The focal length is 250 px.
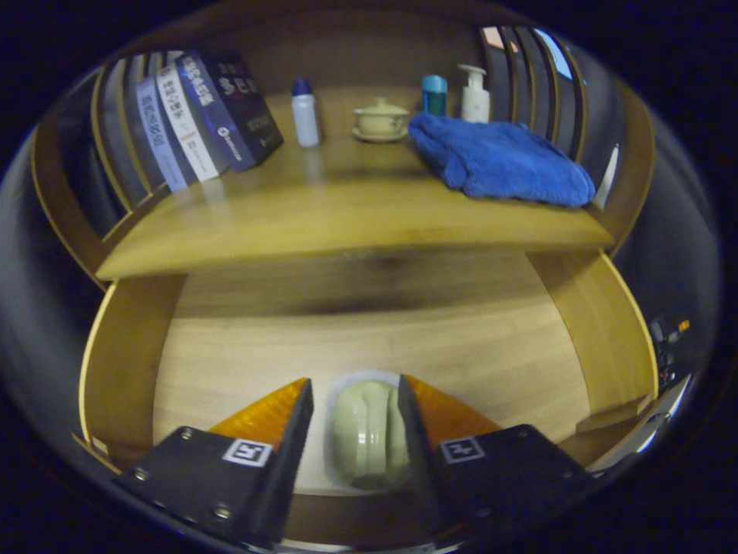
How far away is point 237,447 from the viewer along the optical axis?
0.057 metres

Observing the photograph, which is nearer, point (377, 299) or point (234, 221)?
point (234, 221)

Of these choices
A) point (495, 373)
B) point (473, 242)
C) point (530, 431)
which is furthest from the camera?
point (495, 373)

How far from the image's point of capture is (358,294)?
29.0 centimetres

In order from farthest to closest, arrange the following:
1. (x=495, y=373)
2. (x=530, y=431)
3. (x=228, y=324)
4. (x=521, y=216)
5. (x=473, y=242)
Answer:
(x=228, y=324) → (x=495, y=373) → (x=521, y=216) → (x=473, y=242) → (x=530, y=431)

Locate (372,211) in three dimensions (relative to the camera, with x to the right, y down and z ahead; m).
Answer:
(0.003, -0.058, 0.189)

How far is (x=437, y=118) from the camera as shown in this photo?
0.796 feet

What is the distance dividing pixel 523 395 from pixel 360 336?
0.629 ft

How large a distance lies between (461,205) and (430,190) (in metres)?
0.036

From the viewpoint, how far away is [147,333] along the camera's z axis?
0.198m

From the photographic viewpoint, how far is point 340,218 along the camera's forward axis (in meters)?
0.184

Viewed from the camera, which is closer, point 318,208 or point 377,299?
point 318,208

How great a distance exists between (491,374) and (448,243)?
0.537 feet

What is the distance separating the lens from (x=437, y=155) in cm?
20.7

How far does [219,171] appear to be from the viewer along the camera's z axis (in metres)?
0.271

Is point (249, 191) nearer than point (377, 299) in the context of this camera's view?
Yes

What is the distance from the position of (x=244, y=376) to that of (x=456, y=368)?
0.698ft

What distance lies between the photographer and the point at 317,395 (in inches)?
8.11

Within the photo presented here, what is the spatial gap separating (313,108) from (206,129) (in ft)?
0.492

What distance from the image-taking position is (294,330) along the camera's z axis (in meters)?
0.256

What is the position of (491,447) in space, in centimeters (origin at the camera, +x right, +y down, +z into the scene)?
(4.3, 6.5, 5.8)

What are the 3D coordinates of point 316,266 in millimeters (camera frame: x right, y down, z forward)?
(-68, -16, 320)

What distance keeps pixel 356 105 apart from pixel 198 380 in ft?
1.690
